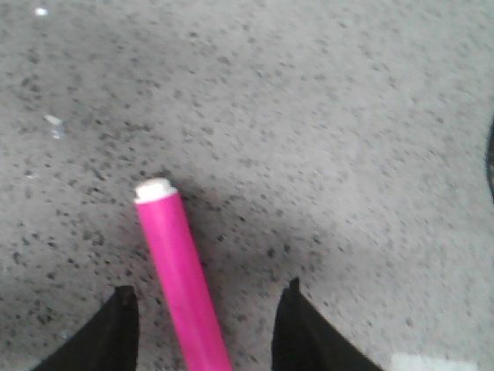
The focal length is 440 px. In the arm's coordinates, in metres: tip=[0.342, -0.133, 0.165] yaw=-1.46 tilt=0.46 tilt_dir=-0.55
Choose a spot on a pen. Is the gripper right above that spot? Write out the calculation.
Pen: pixel (183, 291)
Going straight down, the gripper lands at: (174, 288)
Offset right in the picture: about 0.003 m
Offset up in the picture: about -0.001 m
Picture right, in the arm's axes = (cos(yaw), sin(yaw)) = (cos(-1.46), sin(-1.46)) = (0.111, -0.994)
Picture up, in the arm's axes = (-sin(yaw), cos(yaw)) = (0.994, 0.111)
Move = offset right * picture right + offset up * picture up = 0.003 * (0.111, -0.994) + (-0.001) * (0.994, 0.111) = (-0.001, -0.003) m
Goal = tip + move = (0.342, -0.133) + (-0.001, -0.003) = (0.341, -0.136) m
Distance to move = sqrt((-0.001)^2 + (-0.003)^2) = 0.003 m
Lined up (within 0.02 m)? 0.003 < 0.02, so yes
